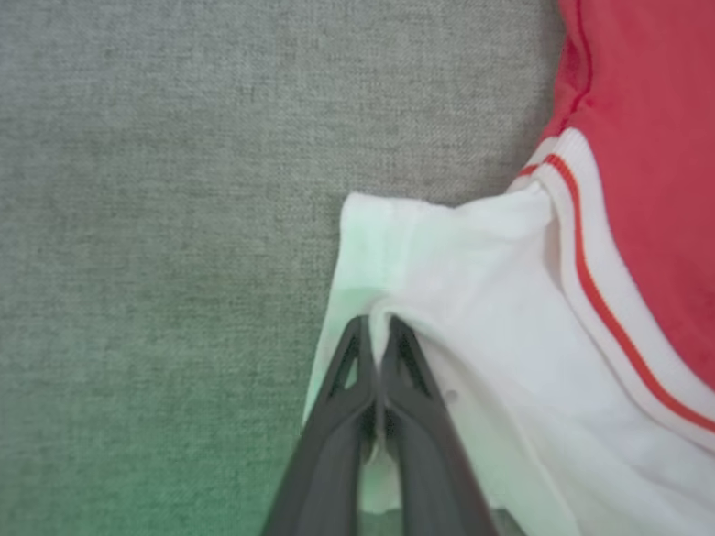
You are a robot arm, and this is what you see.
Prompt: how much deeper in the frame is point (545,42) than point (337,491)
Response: 5.1 cm

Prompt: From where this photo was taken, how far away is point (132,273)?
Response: 10.1 cm

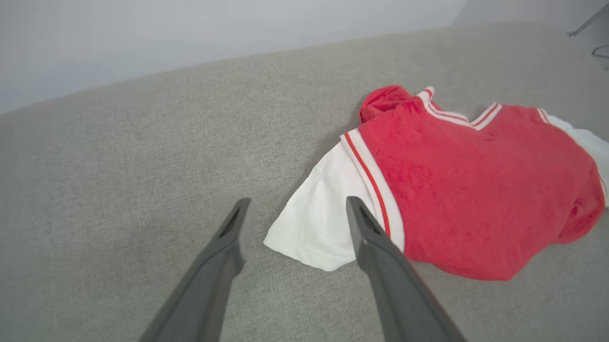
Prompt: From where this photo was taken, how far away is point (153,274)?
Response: 19.0 cm

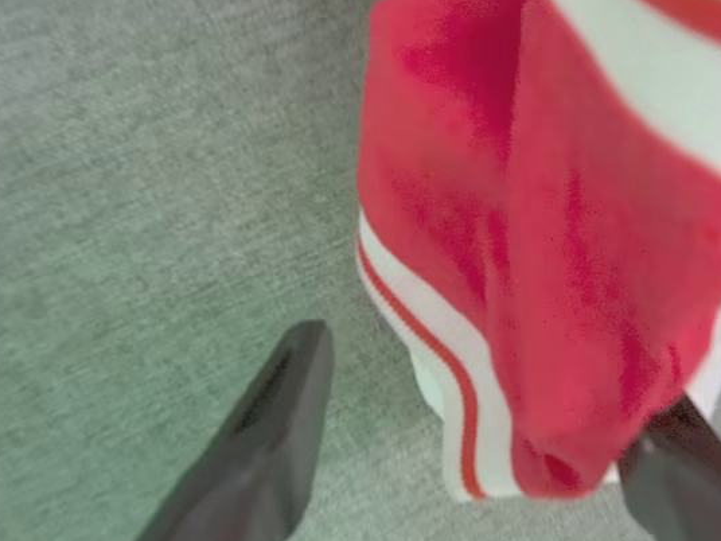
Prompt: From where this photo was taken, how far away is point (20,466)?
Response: 12.0 cm

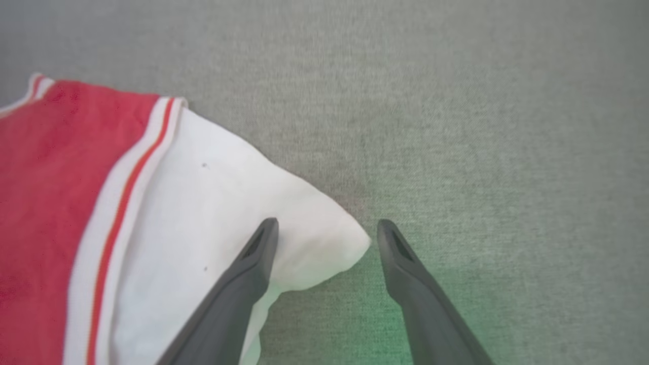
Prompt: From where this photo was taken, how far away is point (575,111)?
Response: 14.0 cm

